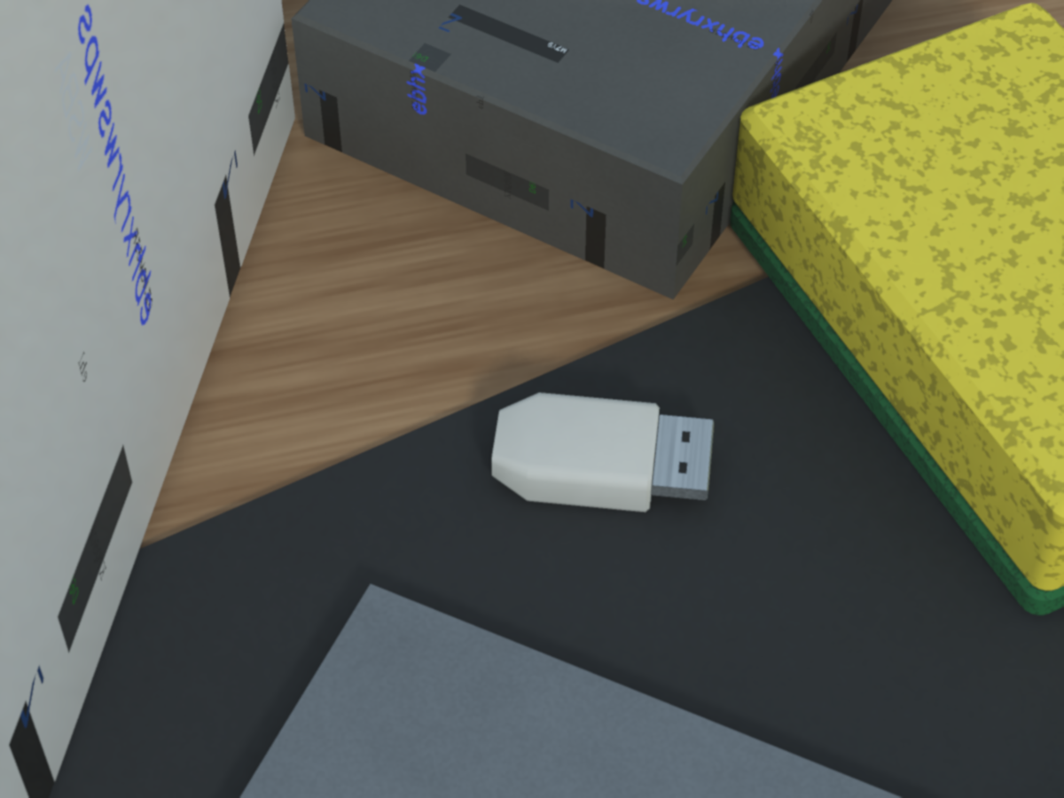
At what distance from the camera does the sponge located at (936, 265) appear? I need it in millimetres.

About 348 mm.

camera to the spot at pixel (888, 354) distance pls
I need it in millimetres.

About 352 mm.

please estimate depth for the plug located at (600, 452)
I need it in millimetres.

About 351 mm.

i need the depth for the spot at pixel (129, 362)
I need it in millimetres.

About 330 mm.

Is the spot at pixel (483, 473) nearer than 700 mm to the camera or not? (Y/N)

Y.

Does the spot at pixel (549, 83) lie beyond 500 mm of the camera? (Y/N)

N.

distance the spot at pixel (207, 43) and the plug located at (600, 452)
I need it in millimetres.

About 89 mm.

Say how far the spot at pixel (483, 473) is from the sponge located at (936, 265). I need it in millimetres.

About 79 mm.

